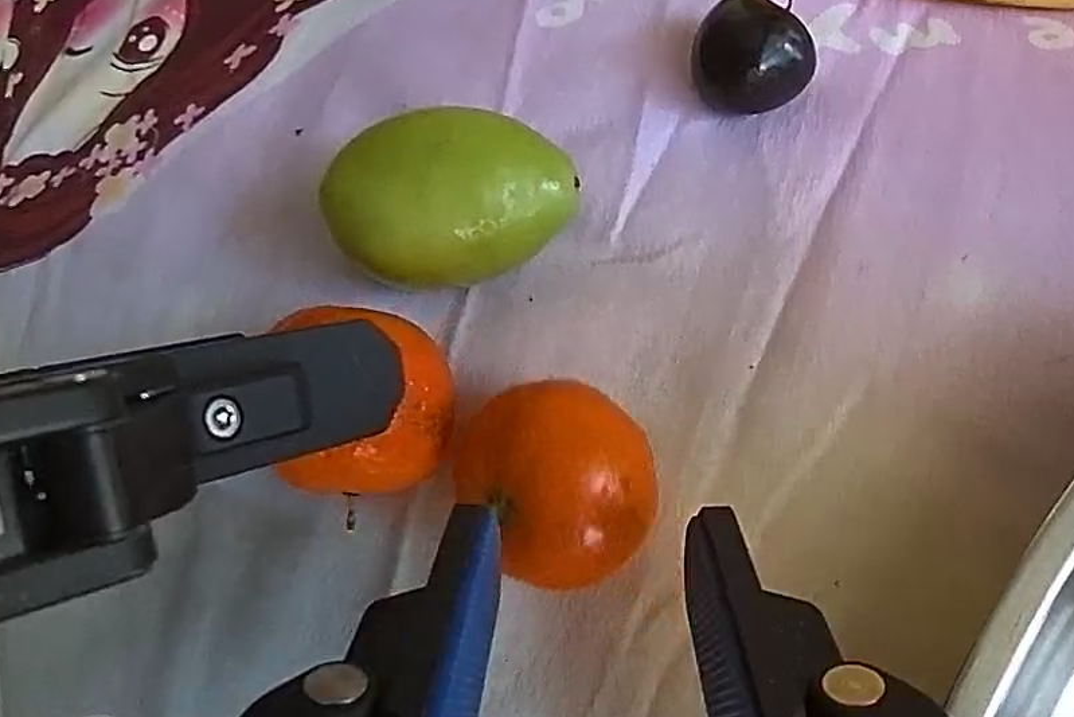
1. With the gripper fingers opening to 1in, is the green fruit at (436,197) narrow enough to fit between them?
no
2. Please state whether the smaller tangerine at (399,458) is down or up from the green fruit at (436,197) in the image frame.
down
